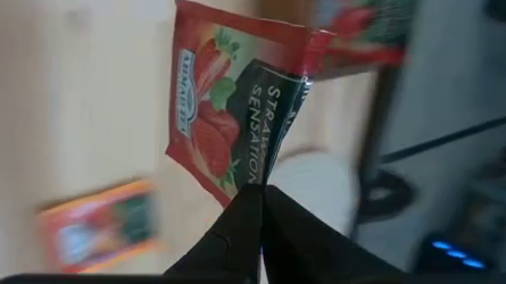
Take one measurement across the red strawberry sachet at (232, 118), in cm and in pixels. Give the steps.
Physical span: about 6.3 cm
Opposite edges: (215, 196), (254, 18)
Span in the image = sqrt((254 - 215)^2 + (196 - 18)^2) = 182 px
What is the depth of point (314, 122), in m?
0.36
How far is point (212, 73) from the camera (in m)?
0.13
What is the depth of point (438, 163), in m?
2.61
